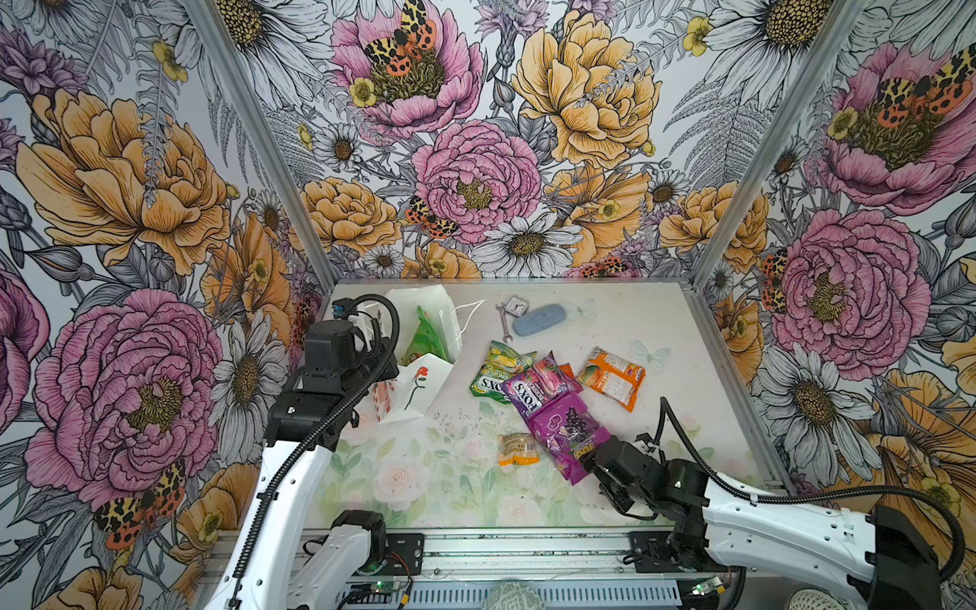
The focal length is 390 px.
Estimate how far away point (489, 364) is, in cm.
99.8
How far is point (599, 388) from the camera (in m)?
0.971
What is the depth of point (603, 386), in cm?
97.0
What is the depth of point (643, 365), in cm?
103.9
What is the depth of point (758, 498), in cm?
52.5
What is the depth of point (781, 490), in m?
0.868
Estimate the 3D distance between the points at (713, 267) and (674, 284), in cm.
12.3
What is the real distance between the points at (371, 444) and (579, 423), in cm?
47.6
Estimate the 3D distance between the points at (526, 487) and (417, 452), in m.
0.259
